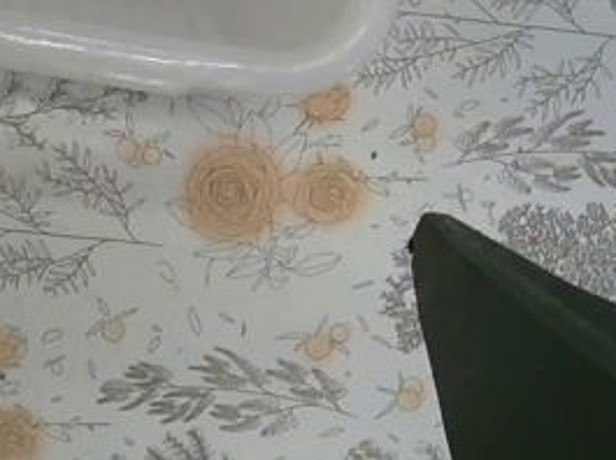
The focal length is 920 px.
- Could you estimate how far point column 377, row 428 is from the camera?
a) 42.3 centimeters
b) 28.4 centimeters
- a
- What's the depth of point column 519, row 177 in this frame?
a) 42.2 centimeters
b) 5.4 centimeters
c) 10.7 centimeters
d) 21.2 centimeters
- a
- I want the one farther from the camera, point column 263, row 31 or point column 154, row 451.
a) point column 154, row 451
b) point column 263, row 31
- a
